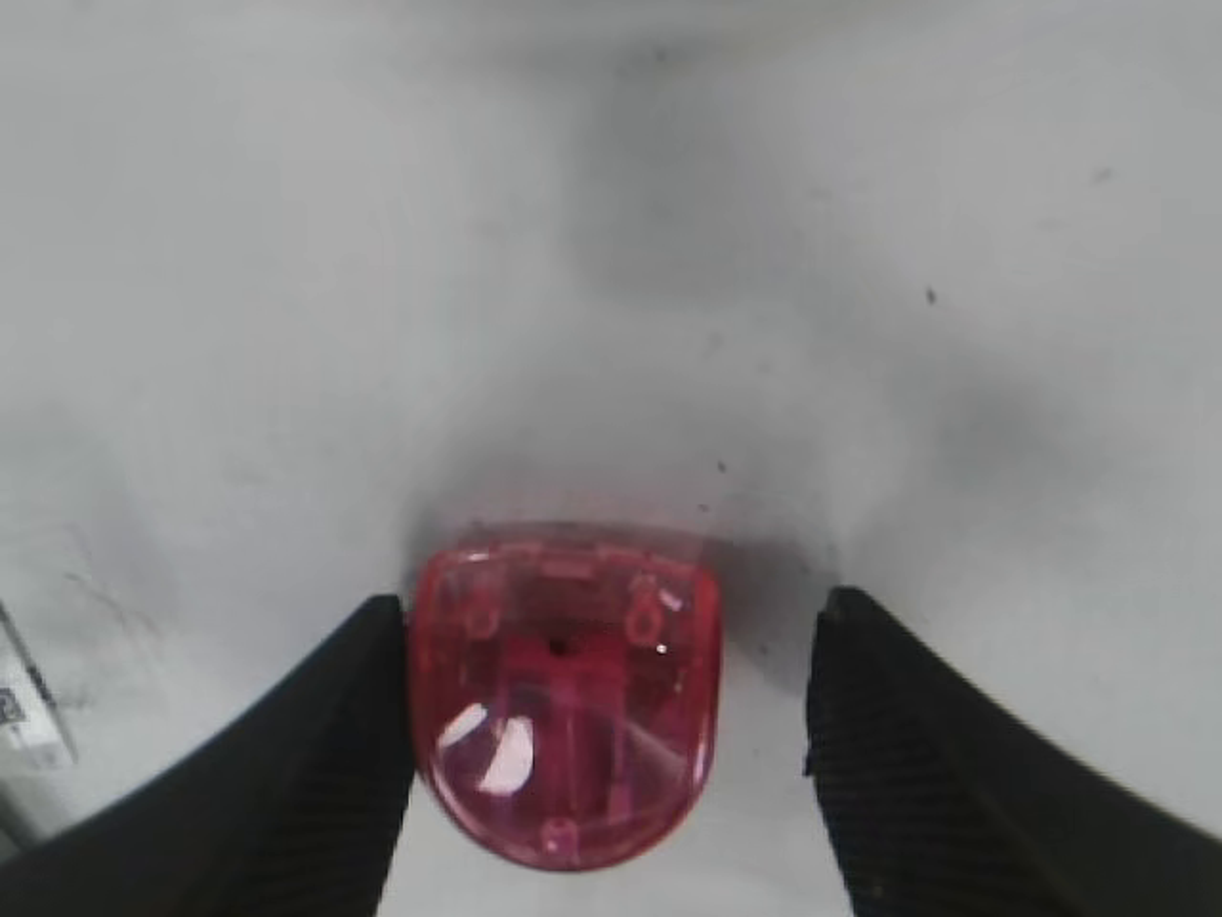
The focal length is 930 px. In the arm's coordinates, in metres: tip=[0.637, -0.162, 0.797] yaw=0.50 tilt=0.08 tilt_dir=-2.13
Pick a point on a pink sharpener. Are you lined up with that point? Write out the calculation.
Pink sharpener: at (566, 692)
Where the gripper would land: (606, 620)
Error right in the picture: about -0.004 m
Error up in the picture: about 0.001 m
Picture right, in the arm's axes = (cos(yaw), sin(yaw)) = (cos(0.50), sin(0.50)) = (0.878, 0.479)
Picture up, in the arm's axes = (-sin(yaw), cos(yaw)) = (-0.479, 0.878)
Move = error right * picture right + error up * picture up = -0.004 * (0.878, 0.479) + 0.001 * (-0.479, 0.878) = (-0.004, -0.001) m
New position = tip + move = (0.637, -0.162) + (-0.004, -0.001) = (0.633, -0.163) m
Distance to move = sqrt((-0.004)^2 + (-0.001)^2) = 0.004 m
Lined up (within 0.02 m)? 0.004 < 0.02, so yes
